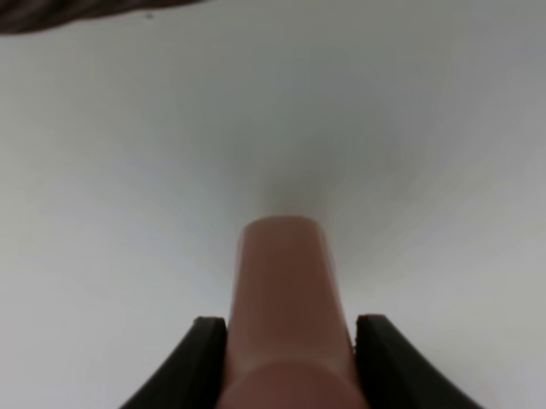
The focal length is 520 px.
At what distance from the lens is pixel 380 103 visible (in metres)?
0.19

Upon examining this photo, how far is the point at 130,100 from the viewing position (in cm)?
20.2

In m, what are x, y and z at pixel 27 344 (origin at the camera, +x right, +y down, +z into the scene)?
(-0.116, 0.067, 0.248)

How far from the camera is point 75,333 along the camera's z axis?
0.24m

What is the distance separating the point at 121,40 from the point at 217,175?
0.06 m

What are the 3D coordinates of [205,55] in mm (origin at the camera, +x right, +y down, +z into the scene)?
(-24, -55, 193)

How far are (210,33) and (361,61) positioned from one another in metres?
0.06

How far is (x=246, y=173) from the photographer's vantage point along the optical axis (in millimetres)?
207

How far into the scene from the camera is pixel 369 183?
0.20 metres

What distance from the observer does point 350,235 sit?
21.2cm

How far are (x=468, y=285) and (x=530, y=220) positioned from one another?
1.38 inches

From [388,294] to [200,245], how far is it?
0.08 meters

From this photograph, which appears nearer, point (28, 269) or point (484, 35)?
point (484, 35)

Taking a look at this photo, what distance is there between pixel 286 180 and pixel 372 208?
0.04 meters

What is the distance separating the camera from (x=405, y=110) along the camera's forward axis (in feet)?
0.63

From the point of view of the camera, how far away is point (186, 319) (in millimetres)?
234

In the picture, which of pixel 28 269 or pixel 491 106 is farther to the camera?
pixel 28 269

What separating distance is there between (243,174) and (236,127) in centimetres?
1.9

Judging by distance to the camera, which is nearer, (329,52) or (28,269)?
(329,52)

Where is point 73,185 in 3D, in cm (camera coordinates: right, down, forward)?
(-8.2, -0.7, 21.7)

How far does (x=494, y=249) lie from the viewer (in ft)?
0.68
